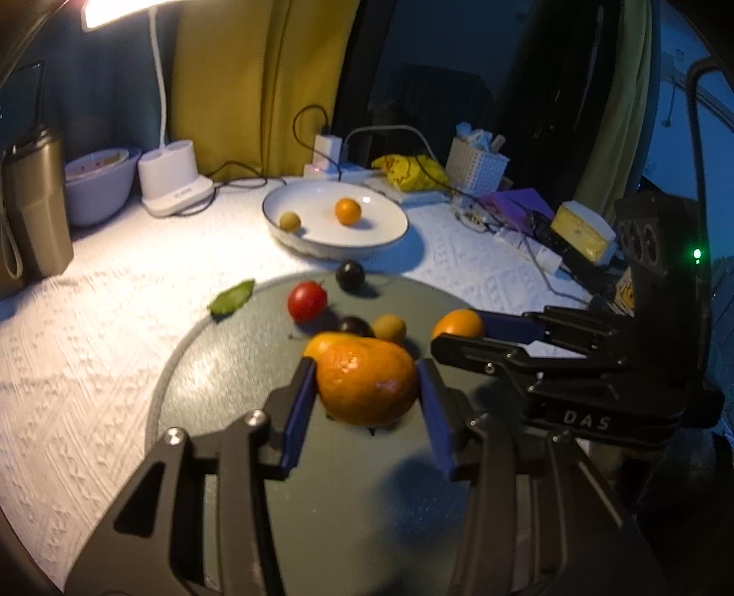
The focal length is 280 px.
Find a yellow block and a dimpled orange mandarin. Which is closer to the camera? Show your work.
Yellow block: pixel (581, 227), depth ≈ 37.6 cm
Dimpled orange mandarin: pixel (365, 383), depth ≈ 10.0 cm
Comparison: 10.0 < 37.6
Closer: dimpled orange mandarin
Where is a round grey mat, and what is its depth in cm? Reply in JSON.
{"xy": [207, 376], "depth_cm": 16.3}
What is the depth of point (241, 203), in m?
0.35
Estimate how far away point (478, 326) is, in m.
0.16
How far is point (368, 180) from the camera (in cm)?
46.6
